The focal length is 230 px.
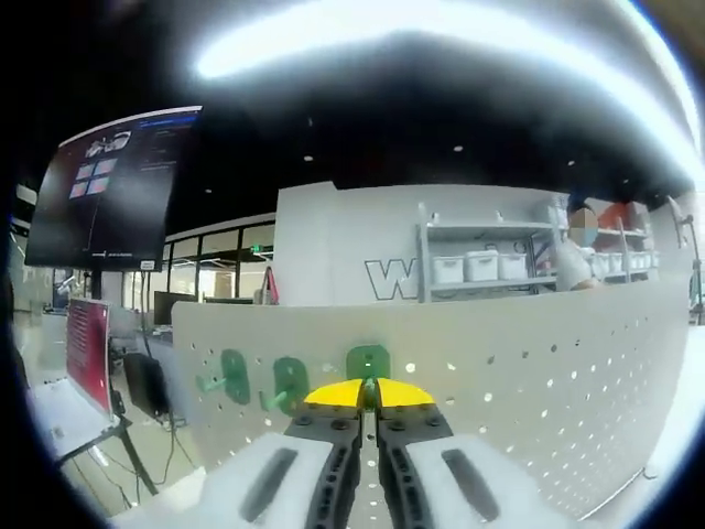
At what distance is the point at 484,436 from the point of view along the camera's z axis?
0.11 metres

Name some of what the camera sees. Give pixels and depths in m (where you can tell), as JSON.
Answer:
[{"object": "dark monitor", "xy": [110, 187]}, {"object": "plate", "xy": [529, 375], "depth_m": 0.115}]

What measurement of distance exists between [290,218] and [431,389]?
287.7 centimetres

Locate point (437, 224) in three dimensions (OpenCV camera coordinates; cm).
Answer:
(65.6, -42.6, 204.0)

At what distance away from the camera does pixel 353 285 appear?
267.0cm

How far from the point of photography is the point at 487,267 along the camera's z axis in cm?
187.2

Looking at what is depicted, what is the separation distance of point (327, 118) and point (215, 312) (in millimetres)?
2228

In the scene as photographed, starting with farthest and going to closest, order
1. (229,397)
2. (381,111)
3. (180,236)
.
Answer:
(180,236) > (381,111) > (229,397)

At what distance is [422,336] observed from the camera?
130mm

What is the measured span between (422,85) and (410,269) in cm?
192.6

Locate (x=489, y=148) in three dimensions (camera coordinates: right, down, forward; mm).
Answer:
(1359, -1352, 2050)

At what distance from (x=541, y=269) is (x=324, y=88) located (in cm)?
306.6

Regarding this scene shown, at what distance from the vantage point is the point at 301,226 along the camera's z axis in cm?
269.6

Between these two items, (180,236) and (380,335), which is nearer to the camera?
(380,335)

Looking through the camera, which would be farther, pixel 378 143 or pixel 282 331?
pixel 378 143

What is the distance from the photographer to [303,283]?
2562 millimetres

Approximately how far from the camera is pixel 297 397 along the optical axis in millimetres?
136

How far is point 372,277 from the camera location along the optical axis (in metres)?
2.66
